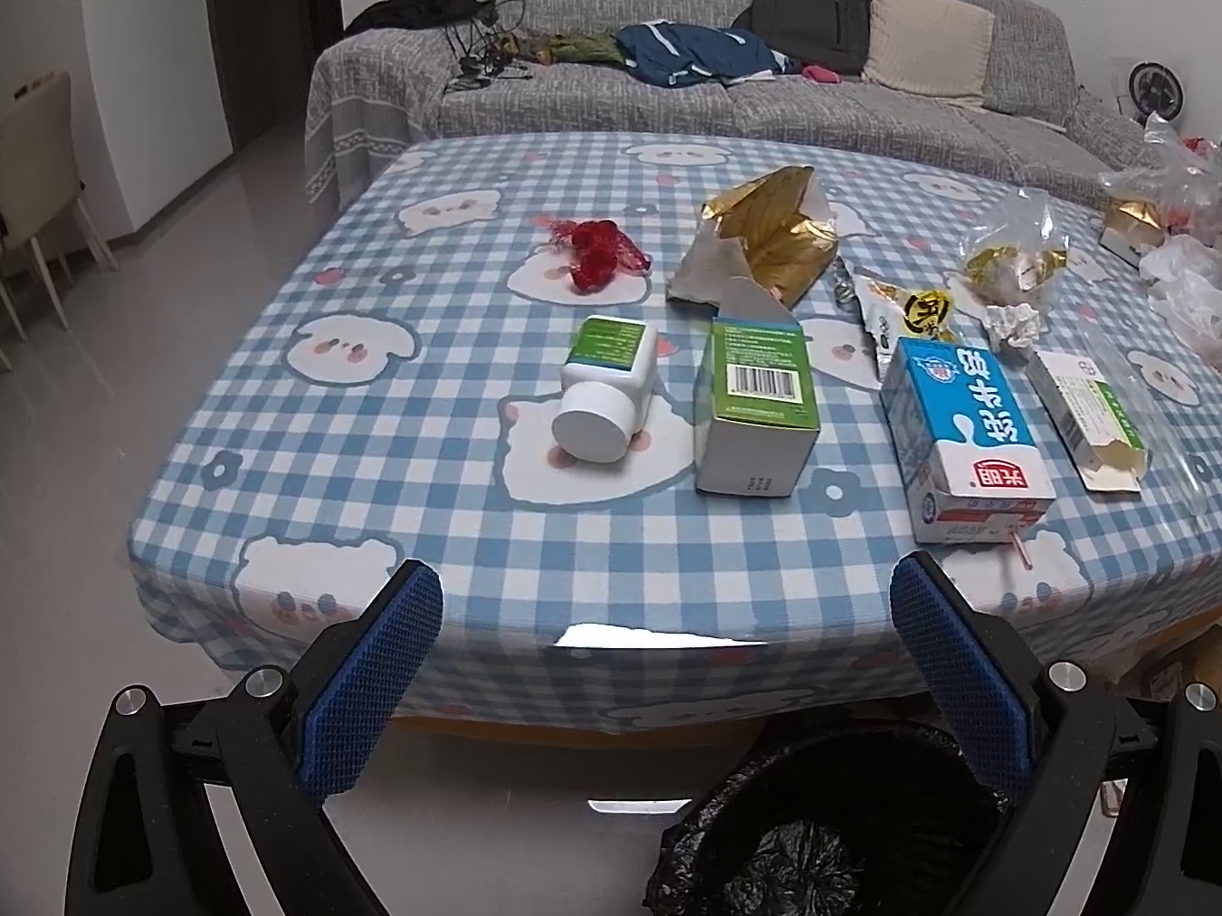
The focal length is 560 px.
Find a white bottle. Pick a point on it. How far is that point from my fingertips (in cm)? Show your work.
Where the fingertips would meet: pixel (663, 558), depth ≈ 13.1 cm
White bottle: pixel (606, 380), depth ≈ 25.6 cm
Forward = object depth − fingertip depth = 25.6 − 13.1 = 12.5 cm
Right of the fingertips ≈ -2.6 cm
Down from the fingertips ≈ -5.0 cm
Straight-line distance = √(forward² + right² + down²) = √(12.5² + (-2.6)² + (-5.0)²) = 13.7 cm
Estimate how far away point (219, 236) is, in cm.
161.9
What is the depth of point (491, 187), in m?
0.499
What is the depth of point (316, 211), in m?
1.012
